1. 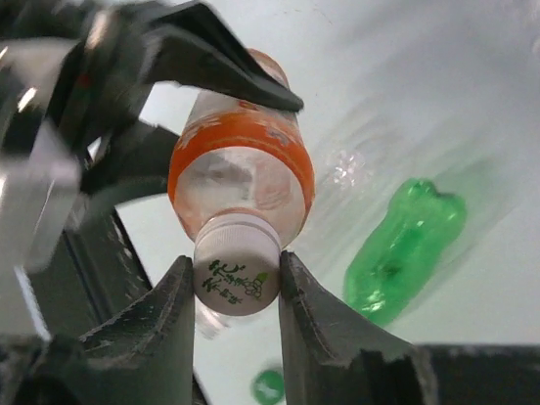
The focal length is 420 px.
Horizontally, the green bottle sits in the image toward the right.
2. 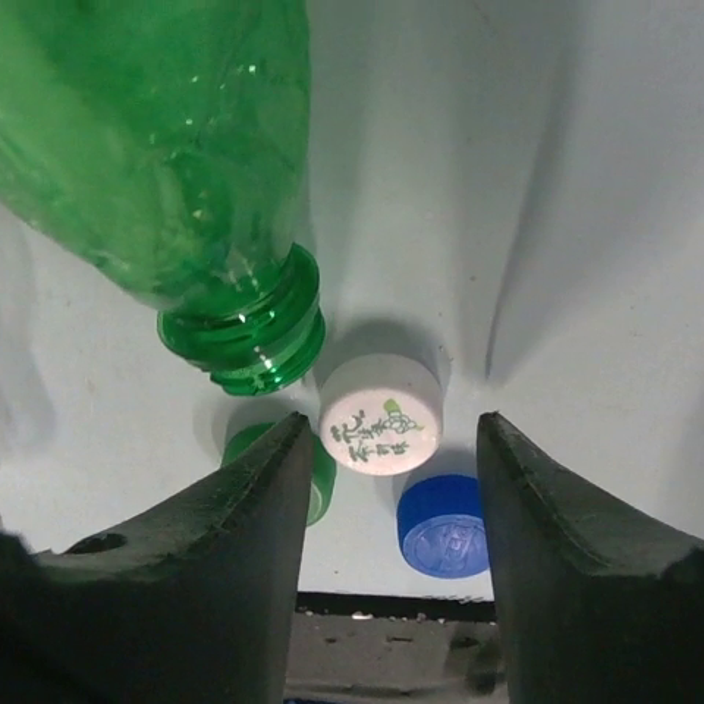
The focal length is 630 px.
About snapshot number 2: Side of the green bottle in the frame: left.
